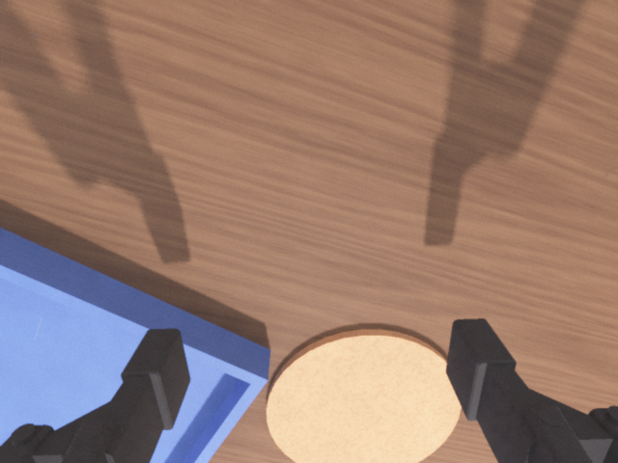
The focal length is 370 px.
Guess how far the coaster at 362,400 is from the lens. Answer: Maybe 6.6 inches.
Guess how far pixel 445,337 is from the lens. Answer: Maybe 6.3 inches.
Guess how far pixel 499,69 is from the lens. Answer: Maybe 4.7 inches.
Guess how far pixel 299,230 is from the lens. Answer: Maybe 5.5 inches.
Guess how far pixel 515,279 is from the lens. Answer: Maybe 5.9 inches.
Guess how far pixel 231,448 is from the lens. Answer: Maybe 7.2 inches.
